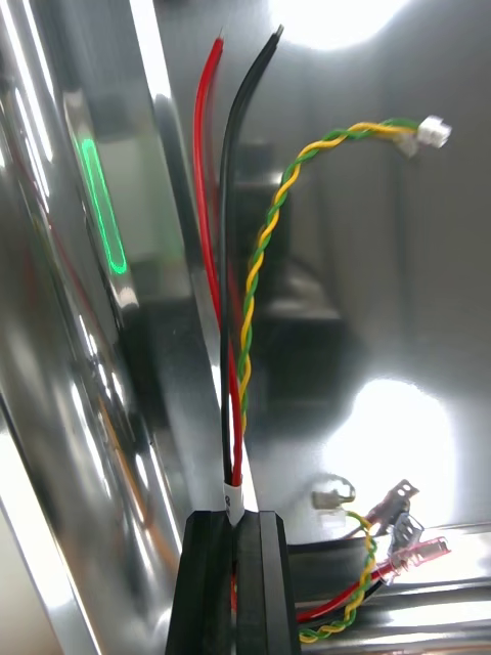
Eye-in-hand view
1. Camera distance of the white plug located at (435, 131)? Report lengths in millimeters.
approximately 94 millimetres
2. What's the depth of the spot at (41, 226) in this frame? Report lengths in millimeters.
approximately 99 millimetres
3. I want to know how far the white plug located at (435, 131) is from the spot at (104, 186). Report lengths in millimeters.
approximately 81 millimetres
4. Of the spot at (204, 460) and the spot at (36, 237), which is a longer way from the camera?
the spot at (204, 460)
5. What's the z-distance of the spot at (470, 18) from the camera? Report lengths in millimeters.
approximately 88 millimetres
6. How far is the spot at (41, 226) located from the spot at (381, 319)? Report lengths in millimeters.
approximately 90 millimetres
7. Is the spot at (91, 192) less than 70 millimetres away from where the picture was taken?
nope
